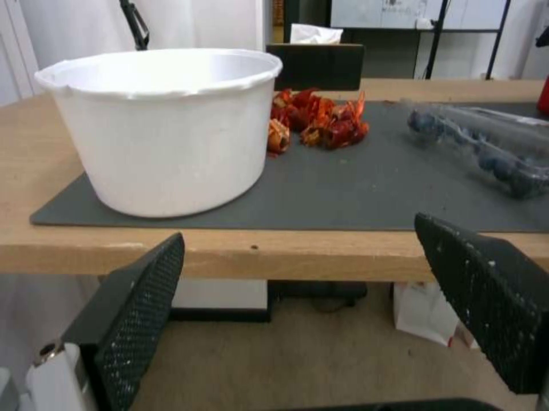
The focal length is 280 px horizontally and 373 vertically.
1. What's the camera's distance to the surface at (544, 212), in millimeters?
269
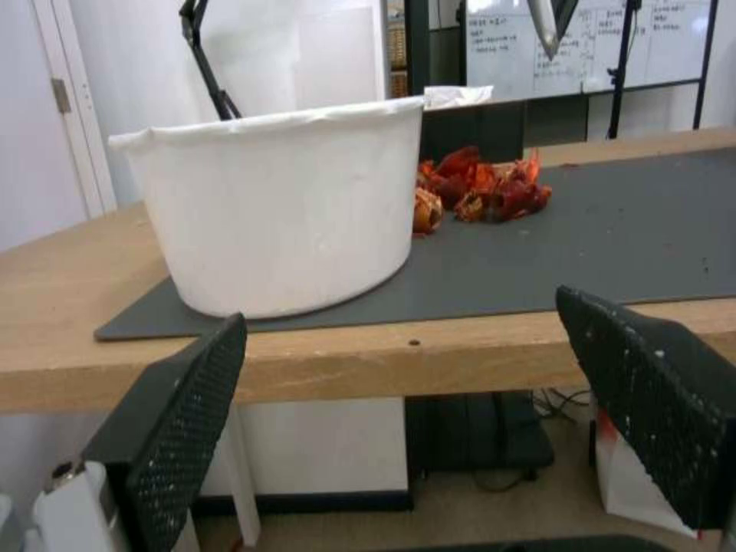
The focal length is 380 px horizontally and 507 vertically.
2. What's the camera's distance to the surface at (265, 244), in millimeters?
210
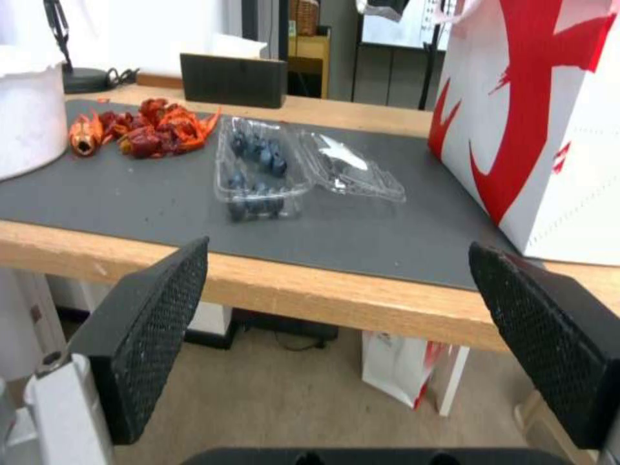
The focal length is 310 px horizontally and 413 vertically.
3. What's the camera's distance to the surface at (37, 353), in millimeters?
1093
